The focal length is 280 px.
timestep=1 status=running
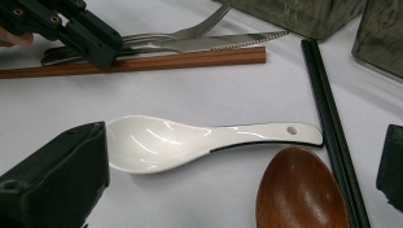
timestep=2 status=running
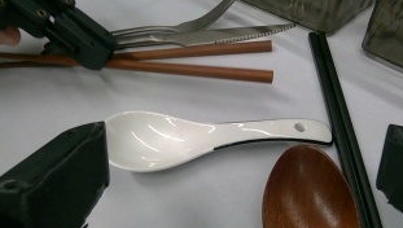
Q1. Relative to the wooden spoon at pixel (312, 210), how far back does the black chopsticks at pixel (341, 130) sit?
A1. 3.0 cm

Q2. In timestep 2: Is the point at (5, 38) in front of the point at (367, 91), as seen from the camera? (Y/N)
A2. N

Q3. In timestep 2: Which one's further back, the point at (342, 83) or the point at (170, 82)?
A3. The point at (170, 82)

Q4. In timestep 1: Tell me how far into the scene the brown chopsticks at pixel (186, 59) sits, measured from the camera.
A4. 24.0 cm

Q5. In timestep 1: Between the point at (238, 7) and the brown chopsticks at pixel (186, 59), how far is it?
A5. 9.2 cm

